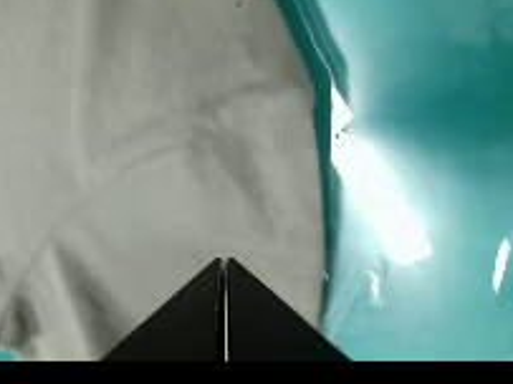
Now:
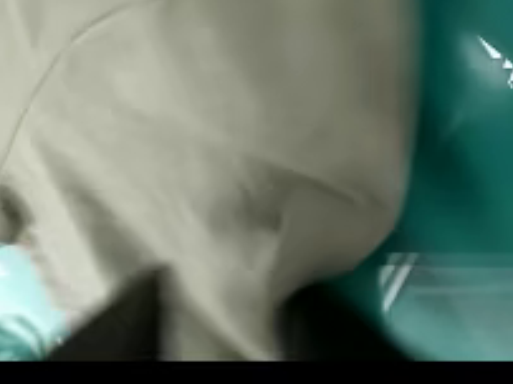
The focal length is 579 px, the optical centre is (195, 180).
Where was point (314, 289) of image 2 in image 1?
moved
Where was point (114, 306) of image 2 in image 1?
on the gripper
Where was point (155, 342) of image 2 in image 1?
on the gripper
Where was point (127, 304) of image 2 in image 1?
on the gripper
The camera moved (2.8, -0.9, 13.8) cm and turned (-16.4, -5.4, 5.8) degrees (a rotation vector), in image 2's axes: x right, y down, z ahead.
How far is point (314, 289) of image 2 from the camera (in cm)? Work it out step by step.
Match in image 1: it moved, so can't triangulate
Depth ~ 16.1 cm
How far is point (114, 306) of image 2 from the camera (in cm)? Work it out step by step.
Match in image 1: it moves with the camera, so can't triangulate
Depth ~ 15.5 cm
